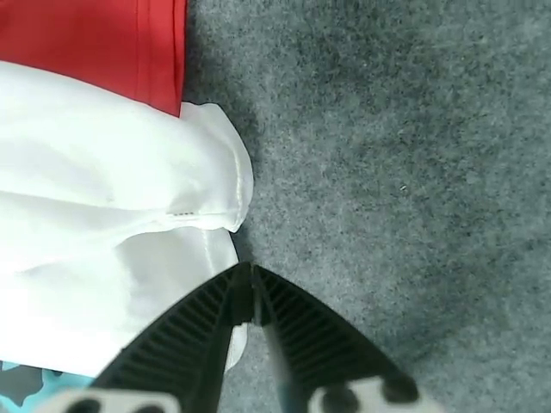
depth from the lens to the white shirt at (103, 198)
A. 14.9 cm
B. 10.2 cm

A

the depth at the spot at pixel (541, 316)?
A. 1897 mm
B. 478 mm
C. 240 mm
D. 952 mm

C

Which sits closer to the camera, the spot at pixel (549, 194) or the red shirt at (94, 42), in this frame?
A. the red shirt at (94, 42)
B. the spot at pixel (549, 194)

A

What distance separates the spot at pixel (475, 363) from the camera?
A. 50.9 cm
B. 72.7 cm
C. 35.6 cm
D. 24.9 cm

D

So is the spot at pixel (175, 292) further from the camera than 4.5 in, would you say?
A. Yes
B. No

A

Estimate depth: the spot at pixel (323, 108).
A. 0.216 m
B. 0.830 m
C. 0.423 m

A

